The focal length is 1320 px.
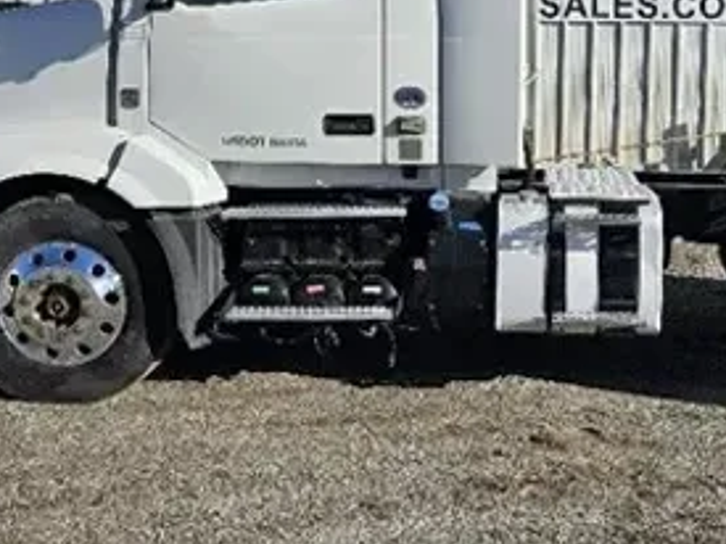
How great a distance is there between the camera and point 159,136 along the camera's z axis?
20.9 ft

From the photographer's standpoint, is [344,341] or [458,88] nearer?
[458,88]

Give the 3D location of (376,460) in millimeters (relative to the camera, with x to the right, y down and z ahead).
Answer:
(62, 762, 5476)

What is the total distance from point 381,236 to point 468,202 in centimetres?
46

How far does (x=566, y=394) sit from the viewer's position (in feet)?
21.2

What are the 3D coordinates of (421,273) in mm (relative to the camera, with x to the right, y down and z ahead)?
(285, 4, 6436)

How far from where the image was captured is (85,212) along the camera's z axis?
6291mm

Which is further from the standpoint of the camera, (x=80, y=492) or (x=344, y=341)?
(x=344, y=341)

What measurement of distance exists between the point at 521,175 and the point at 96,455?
251cm

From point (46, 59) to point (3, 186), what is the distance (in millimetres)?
625

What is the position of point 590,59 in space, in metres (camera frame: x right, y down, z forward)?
(1.98, -1.85, 11.31)

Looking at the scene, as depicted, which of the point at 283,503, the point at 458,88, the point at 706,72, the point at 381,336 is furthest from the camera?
the point at 706,72

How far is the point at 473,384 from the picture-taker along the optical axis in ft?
21.8

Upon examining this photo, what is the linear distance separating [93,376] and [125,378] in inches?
5.6

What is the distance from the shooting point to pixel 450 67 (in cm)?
618

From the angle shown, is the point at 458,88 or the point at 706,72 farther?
the point at 706,72

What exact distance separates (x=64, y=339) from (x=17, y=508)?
4.61 feet

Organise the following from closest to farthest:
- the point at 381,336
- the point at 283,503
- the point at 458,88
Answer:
the point at 283,503
the point at 458,88
the point at 381,336

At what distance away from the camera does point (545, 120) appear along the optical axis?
37.5 feet

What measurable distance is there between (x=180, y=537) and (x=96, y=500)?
543 mm

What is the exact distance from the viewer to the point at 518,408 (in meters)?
6.23

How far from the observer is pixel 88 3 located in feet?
21.2

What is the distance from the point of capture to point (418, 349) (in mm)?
7381
